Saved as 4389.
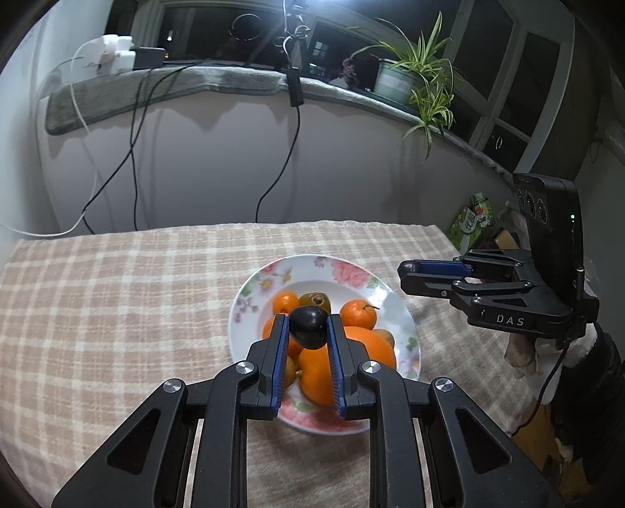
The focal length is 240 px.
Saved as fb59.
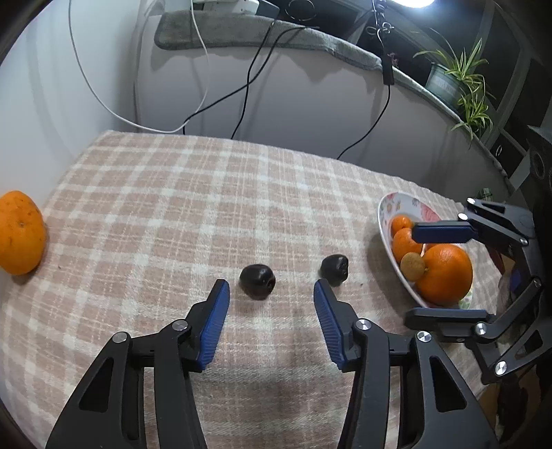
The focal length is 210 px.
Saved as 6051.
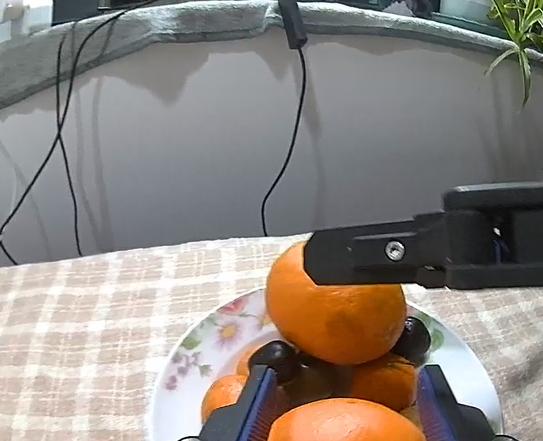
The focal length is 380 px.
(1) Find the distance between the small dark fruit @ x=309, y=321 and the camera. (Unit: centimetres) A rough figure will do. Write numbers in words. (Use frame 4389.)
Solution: Twelve centimetres.
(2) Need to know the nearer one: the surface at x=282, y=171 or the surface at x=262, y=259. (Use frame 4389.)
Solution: The surface at x=262, y=259.
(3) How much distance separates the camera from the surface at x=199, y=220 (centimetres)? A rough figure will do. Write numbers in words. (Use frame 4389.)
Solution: Forty-five centimetres.
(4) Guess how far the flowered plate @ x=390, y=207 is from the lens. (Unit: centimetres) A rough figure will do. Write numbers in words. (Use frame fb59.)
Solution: Twenty-three centimetres.
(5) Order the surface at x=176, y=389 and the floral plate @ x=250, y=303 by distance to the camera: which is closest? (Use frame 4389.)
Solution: The surface at x=176, y=389.
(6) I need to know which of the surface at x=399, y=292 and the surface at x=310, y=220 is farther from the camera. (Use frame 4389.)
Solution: The surface at x=310, y=220.
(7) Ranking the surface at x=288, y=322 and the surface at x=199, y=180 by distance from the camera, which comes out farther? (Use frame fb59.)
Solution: The surface at x=199, y=180.
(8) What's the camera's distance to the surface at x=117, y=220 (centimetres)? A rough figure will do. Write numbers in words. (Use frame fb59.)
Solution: Sixteen centimetres.
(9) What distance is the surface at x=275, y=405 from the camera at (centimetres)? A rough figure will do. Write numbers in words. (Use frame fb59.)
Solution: Ten centimetres.
